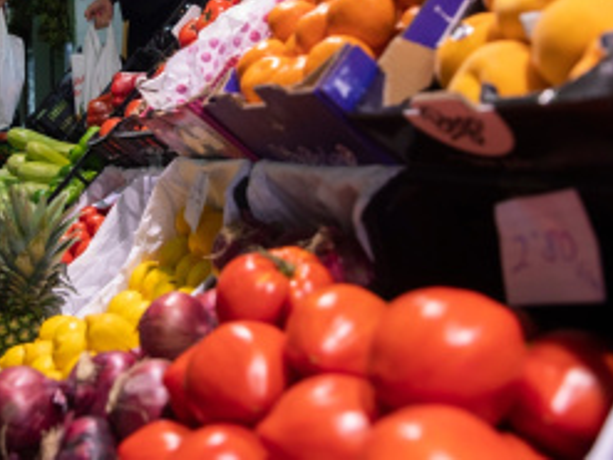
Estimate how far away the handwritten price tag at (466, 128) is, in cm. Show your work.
Endpoints: (405, 108), (514, 146)
Physical size ≈ 11.7 cm
Size in pixels = √((514 − 405)² + (146 − 108)²) = 115 px
Focal length ≈ 870 px
Distance = focal length × physical size ÷ size in pixels = 870 × 11.7 ÷ 115 = 88.5 cm
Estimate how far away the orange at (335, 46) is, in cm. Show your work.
Endpoints: (302, 70), (373, 52)
Physical size ≈ 11.6 cm
Size in pixels = √((373 − 302)² + (70 − 52)²) = 73 px
Distance = focal length × physical size ÷ size in pixels = 870 × 11.6 ÷ 73 = 138.2 cm
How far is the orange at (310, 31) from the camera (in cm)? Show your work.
Endpoints: (292, 41), (327, 12)
Physical size ≈ 8.2 cm
Size in pixels = √((327 − 292)² + (41 − 12)²) = 45 px
Distance = focal length × physical size ÷ size in pixels = 870 × 8.2 ÷ 45 = 158.5 cm
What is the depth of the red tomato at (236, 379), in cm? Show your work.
Endpoints: (237, 321), (237, 423)
Physical size ≈ 12.1 cm
Size in pixels = 423 − 321 = 102 px
Distance = focal length × physical size ÷ size in pixels = 870 × 12.1 ÷ 102 = 103.2 cm
